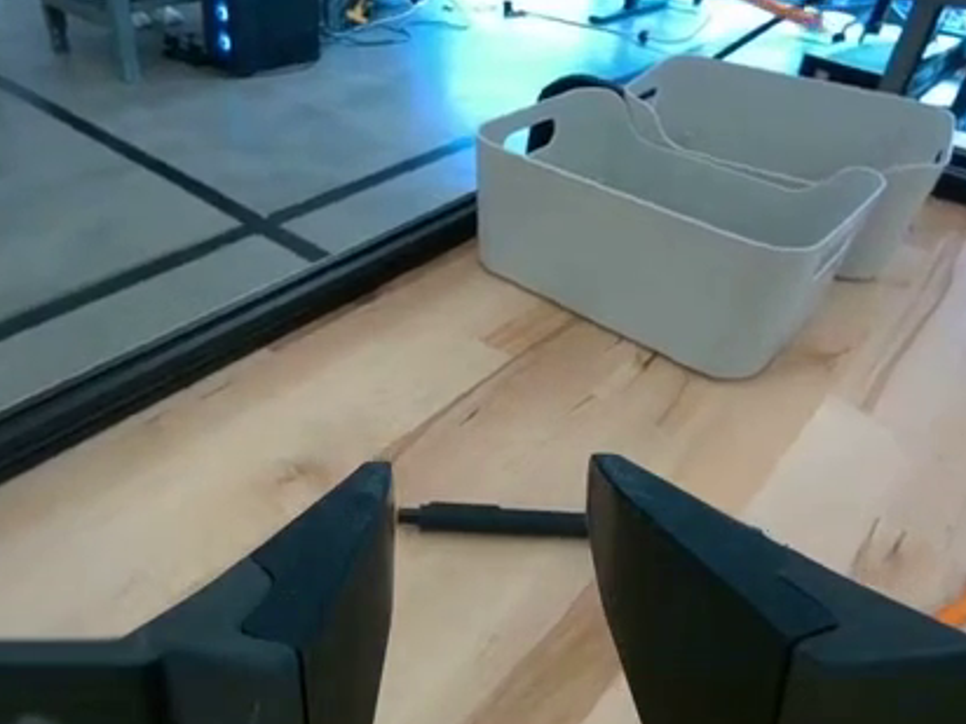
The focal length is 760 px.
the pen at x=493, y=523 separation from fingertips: 8in
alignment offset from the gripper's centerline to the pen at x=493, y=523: right 1in / down 4in
